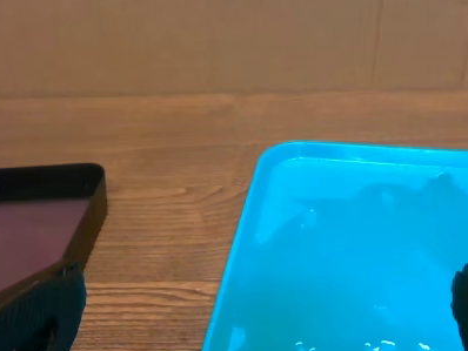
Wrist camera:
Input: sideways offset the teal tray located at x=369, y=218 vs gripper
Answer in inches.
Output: 4 inches to the right
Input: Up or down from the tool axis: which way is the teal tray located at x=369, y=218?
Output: down
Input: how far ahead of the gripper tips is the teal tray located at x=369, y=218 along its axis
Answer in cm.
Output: 22 centimetres
